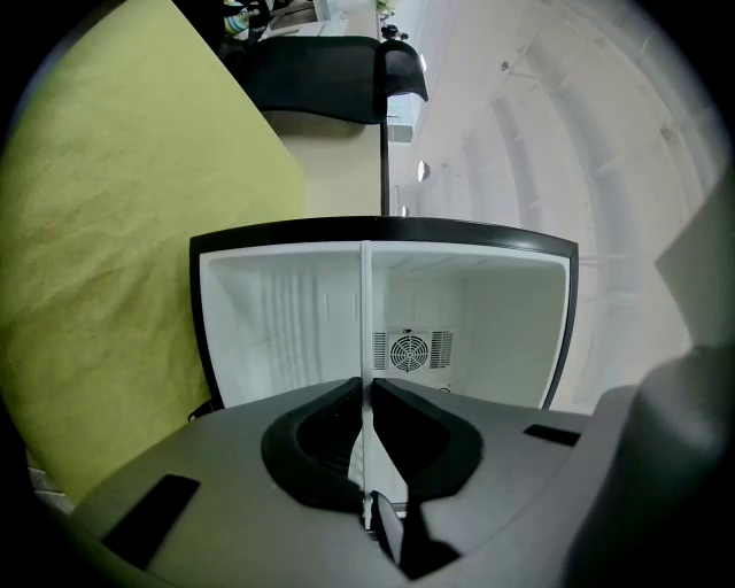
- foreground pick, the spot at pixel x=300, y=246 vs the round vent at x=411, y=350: the spot at pixel x=300, y=246
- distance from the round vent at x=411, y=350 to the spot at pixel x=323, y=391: 11.7 inches
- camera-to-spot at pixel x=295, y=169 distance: 17.2 inches
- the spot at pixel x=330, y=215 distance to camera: 20.5 inches
